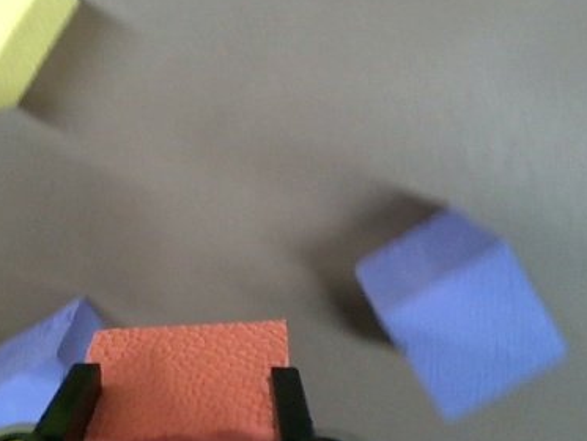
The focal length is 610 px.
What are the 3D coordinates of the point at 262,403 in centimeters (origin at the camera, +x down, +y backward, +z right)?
(4.4, -14.9, -0.8)

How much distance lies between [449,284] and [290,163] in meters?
0.092

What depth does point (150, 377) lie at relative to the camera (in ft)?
0.511

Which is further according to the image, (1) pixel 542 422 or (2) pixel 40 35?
(1) pixel 542 422

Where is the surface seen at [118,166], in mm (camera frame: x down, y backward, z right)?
(-26, -289, -85)

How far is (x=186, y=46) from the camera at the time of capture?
0.907 ft

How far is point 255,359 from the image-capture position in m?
0.164

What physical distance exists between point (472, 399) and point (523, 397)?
88 millimetres

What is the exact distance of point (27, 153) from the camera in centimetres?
28.2

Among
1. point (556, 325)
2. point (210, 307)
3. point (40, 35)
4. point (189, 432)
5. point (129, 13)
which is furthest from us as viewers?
point (556, 325)

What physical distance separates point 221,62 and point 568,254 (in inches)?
7.89

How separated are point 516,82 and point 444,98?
3.5 cm

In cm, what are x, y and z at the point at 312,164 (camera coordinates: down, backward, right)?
(-2.7, -29.9, 0.9)

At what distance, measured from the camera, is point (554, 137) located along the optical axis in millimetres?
308

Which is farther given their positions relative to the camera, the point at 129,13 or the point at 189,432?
the point at 129,13

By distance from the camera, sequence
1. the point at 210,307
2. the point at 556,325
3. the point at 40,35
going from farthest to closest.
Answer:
1. the point at 556,325
2. the point at 210,307
3. the point at 40,35

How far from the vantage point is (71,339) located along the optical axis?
27.2cm

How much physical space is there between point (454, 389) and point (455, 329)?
0.028 meters

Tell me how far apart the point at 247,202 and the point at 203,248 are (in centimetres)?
3.2

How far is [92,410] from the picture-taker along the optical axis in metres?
0.146

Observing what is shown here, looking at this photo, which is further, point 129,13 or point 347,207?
point 347,207

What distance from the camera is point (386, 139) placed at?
0.300 m

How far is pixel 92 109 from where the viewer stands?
28.0 cm
